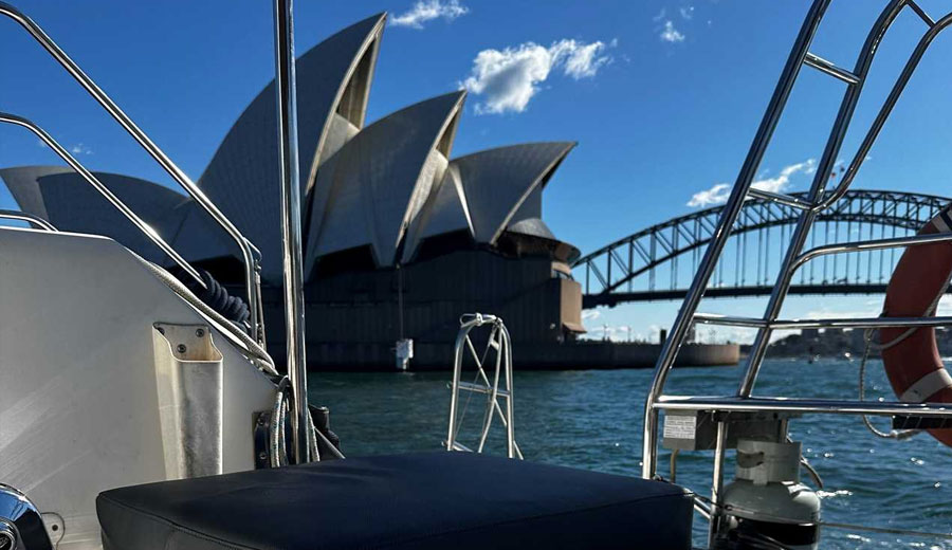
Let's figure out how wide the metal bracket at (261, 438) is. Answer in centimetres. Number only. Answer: 4
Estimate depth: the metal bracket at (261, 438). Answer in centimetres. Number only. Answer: 218
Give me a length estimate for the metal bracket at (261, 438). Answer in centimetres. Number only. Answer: 14
